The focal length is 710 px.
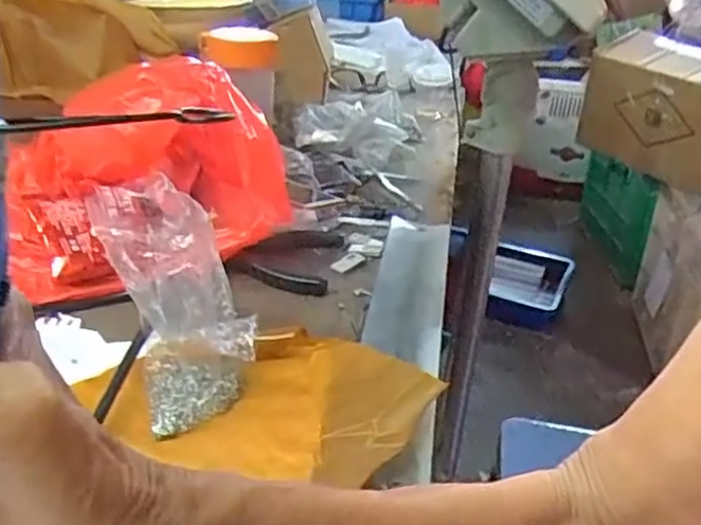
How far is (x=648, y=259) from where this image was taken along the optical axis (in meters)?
1.854

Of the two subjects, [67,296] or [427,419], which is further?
[67,296]

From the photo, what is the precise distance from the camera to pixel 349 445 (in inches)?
14.88

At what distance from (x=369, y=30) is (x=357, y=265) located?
113.0 centimetres

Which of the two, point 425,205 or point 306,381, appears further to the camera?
point 425,205

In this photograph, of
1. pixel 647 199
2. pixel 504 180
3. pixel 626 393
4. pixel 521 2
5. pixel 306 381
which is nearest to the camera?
pixel 306 381

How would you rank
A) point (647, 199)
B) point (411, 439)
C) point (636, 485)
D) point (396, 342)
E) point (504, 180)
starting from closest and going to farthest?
1. point (636, 485)
2. point (411, 439)
3. point (396, 342)
4. point (504, 180)
5. point (647, 199)

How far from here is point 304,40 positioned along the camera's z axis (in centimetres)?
89.5

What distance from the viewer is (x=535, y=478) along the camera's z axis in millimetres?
283

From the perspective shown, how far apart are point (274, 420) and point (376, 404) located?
0.198 ft

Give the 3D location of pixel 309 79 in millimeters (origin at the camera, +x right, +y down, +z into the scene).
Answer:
(-52, -233, 911)

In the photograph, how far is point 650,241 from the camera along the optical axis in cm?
187.1

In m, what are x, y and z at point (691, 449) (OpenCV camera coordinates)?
(0.115, 0.063, 0.240)

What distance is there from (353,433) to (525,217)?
245.2 cm

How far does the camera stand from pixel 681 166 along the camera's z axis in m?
1.736

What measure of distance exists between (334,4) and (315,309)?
51.32 inches

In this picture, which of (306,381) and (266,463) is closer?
(266,463)

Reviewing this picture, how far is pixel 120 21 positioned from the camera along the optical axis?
0.831 meters

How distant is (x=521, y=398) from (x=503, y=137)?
0.983m

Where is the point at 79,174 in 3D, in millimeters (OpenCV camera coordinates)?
(-234, -77, 617)

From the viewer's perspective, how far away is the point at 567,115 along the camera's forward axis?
2627 millimetres

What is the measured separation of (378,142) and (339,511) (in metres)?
0.622

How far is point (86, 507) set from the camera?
18.9cm
